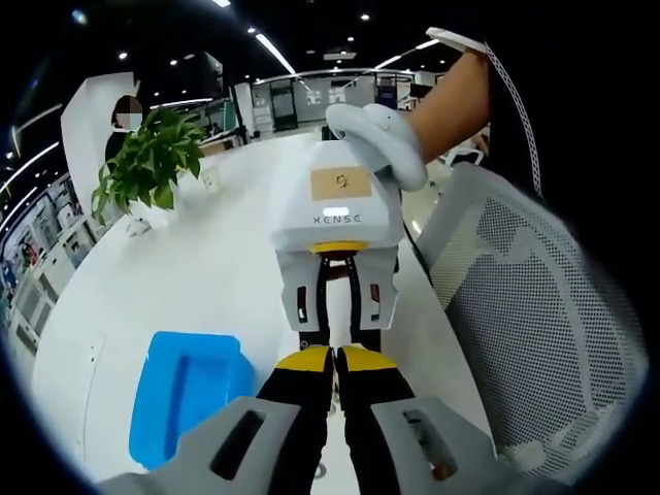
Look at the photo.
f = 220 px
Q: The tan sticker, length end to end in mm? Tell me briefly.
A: About 26 millimetres, I think.
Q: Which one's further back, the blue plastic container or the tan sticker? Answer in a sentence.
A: The blue plastic container lies farther out.
